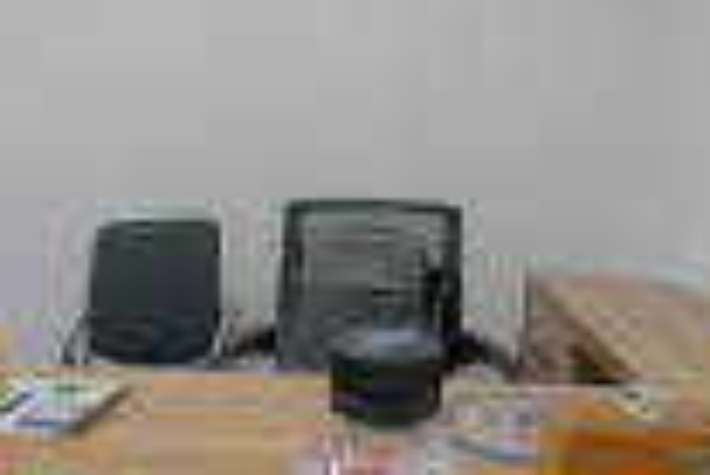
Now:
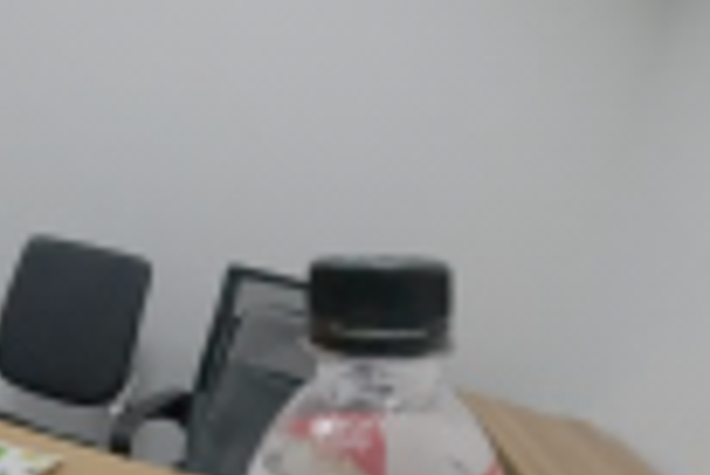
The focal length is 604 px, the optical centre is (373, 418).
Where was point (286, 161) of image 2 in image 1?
[318, 98]
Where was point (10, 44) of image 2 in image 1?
[29, 67]
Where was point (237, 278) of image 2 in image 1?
[297, 212]
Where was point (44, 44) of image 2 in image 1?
[62, 57]
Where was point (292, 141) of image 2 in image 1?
[319, 77]
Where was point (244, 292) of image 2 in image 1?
[305, 223]
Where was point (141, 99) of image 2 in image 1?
[167, 79]
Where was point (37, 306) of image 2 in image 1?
[119, 284]
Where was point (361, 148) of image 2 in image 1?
[386, 67]
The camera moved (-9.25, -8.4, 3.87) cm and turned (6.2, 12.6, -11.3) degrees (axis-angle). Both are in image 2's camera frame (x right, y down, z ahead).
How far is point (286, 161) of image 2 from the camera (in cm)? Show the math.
Match in image 1: (318, 98)
Lens distortion: too large to triangulate
Depth by eye ≈ 153.2 cm
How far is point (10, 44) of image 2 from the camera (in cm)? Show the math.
Match in image 1: (29, 67)
Lens distortion: too large to triangulate
Depth by eye ≈ 127.7 cm
